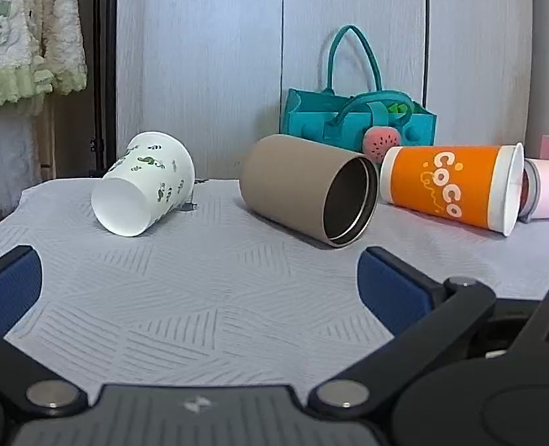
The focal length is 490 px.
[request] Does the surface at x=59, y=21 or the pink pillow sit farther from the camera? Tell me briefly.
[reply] I can't find the pink pillow in this picture.
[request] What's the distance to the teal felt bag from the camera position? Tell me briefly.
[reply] 87.5 centimeters.
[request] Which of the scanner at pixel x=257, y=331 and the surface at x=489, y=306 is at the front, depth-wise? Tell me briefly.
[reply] I can't spot any scanner.
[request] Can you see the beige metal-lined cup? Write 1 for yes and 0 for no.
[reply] 1
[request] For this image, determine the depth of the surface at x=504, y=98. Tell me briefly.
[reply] It's 116.7 centimeters away.
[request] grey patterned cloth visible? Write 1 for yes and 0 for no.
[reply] 1
